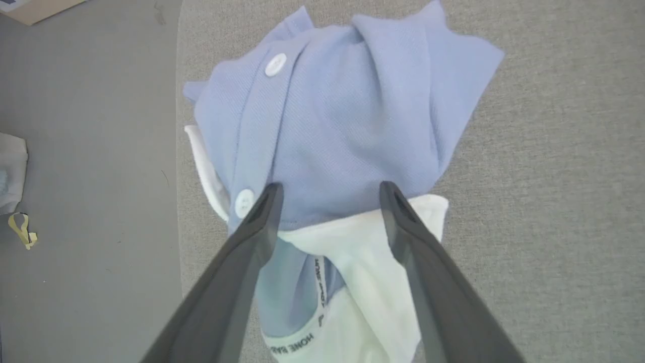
Operator: At what distance from the camera does the spot at pixel (x=429, y=59) appear in inches?
Robot: 4.3 inches
Operator: Does the shirt at (x=342, y=126) fall at a range of less than 1.9 inches from the camera?
Robot: nope
Operator: What is the distance between the camera and the lettered strip at (x=319, y=275) in inches?
Robot: 4.9 inches
Operator: Measure how much further back the spot at pixel (x=109, y=171) is relative to the spot at pixel (x=459, y=144). Measure in inches.
Robot: 22.8 inches
Operator: What is the depth value of the spot at pixel (x=460, y=120) in inches?
Robot: 4.5 inches
Operator: For my depth test, please say which of the spot at pixel (x=311, y=85) and the spot at pixel (x=222, y=288) is the farther object.
Robot: the spot at pixel (x=311, y=85)
Operator: Estimate the distance that separates the lettered strip at (x=319, y=275) and the spot at pixel (x=222, y=288). Measure in inches.
Robot: 2.8 inches
